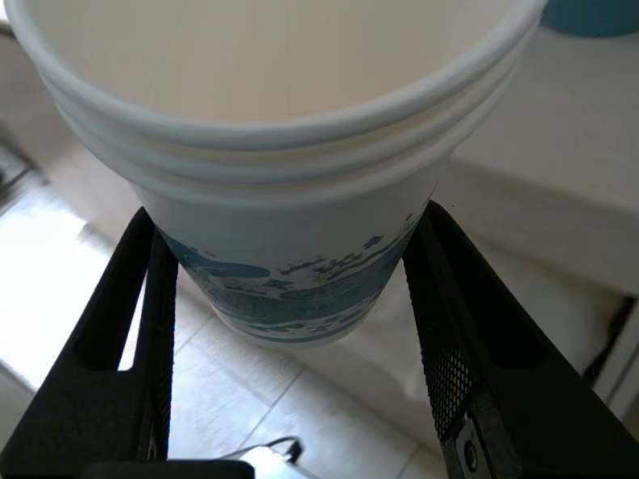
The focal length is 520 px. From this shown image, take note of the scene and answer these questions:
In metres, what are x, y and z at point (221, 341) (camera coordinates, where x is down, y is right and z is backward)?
(0.287, -0.278, -1.452)

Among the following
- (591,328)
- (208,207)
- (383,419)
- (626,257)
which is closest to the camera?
(208,207)

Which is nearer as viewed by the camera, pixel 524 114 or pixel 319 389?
pixel 524 114

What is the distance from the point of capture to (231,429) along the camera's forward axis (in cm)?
131.0

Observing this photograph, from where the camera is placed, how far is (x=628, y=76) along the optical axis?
486mm

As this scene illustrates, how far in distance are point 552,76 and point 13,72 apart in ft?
3.33

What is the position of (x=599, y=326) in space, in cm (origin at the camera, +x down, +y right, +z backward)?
(10.8, 34.5, -70.3)

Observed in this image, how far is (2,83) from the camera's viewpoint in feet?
3.73

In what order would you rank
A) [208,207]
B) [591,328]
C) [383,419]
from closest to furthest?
[208,207] < [591,328] < [383,419]

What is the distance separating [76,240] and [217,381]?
32.12 inches

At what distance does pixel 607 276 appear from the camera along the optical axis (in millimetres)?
458

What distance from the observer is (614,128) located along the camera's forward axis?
44.9cm

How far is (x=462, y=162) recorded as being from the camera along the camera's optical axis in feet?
1.47

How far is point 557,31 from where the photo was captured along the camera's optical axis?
0.54m

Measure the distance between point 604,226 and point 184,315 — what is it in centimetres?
128.4

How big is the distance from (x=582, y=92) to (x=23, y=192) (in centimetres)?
208.9

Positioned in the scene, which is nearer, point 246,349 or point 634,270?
point 634,270

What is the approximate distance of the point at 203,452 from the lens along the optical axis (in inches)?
50.91

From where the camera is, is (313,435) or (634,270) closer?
(634,270)

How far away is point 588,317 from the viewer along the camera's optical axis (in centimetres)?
70.9

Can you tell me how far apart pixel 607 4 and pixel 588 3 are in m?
0.01

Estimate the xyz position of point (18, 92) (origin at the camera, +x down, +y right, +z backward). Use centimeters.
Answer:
(-33.9, -69.3, -112.1)

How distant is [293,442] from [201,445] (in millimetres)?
247
